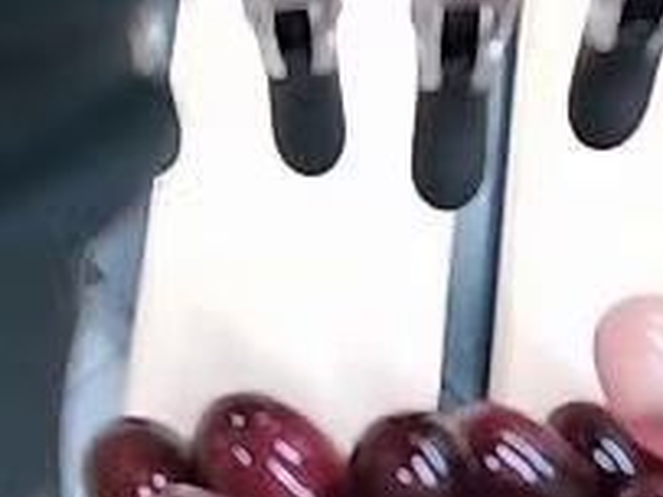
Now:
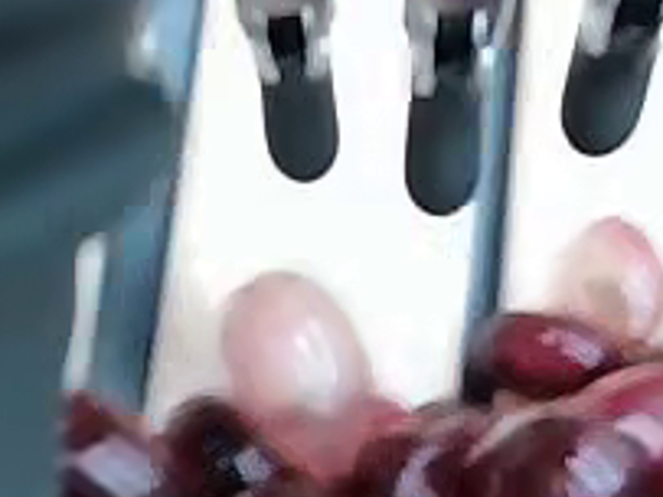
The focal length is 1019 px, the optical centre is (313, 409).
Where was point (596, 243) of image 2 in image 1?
out of view
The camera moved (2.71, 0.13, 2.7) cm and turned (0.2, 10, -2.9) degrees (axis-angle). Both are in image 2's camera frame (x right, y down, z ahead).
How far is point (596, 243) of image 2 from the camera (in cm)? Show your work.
In image 1: out of view, so can't triangulate
Estimated depth ≈ 21.7 cm
